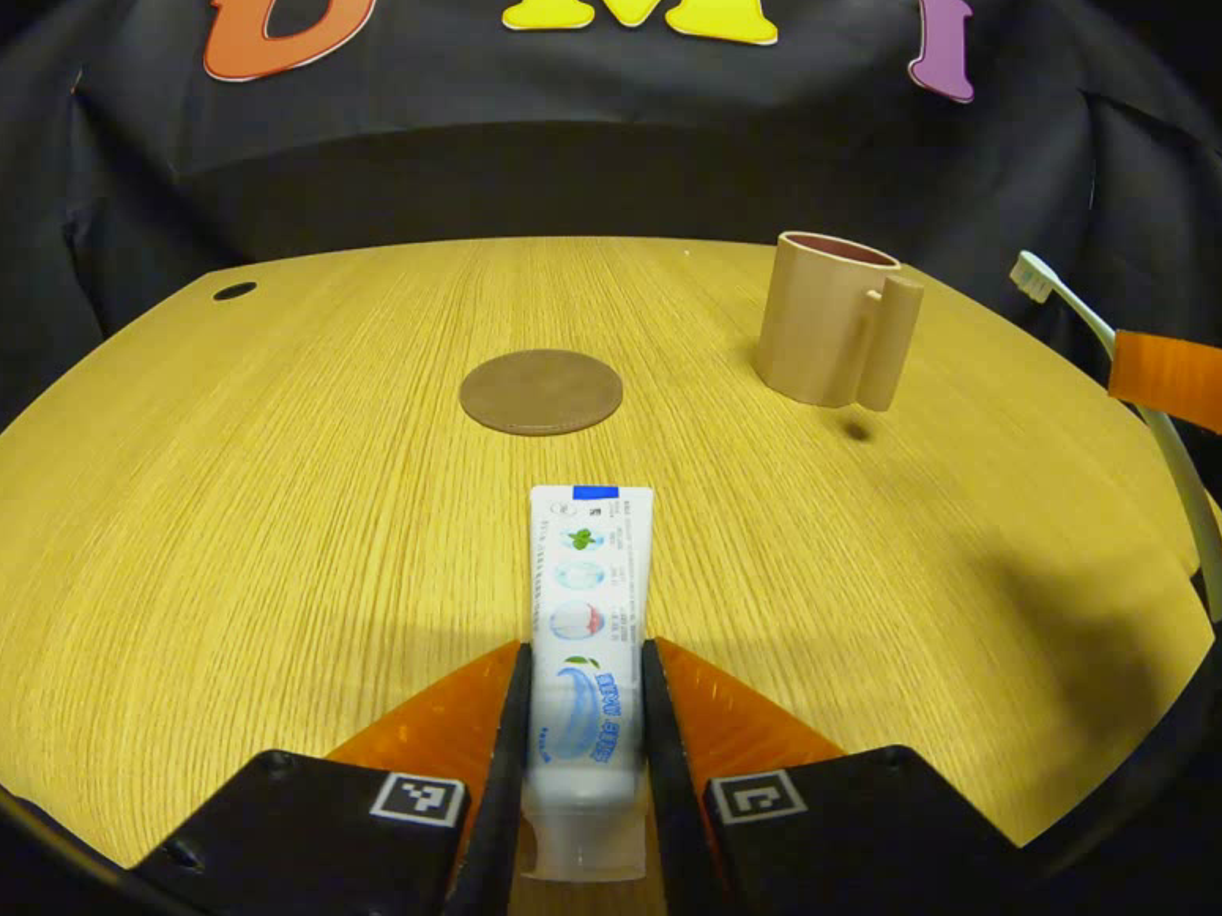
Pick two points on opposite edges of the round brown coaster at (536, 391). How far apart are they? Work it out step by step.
Actual size ≈ 9.6 cm
Opposite edges: (459, 392), (622, 392)
Size in the image = 622 − 459 = 163 px
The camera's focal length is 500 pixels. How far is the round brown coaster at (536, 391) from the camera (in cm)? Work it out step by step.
Distance = focal length × actual size / size in the image = 500 × 9.6 / 163 = 29.4 cm
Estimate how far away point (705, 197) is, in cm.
57.0
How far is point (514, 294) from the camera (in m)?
0.429
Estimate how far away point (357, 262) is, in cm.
52.6
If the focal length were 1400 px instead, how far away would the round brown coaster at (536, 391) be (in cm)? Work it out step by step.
Distance = focal length × actual size / size in the image = 1400 × 9.6 / 163 = 82.5 cm
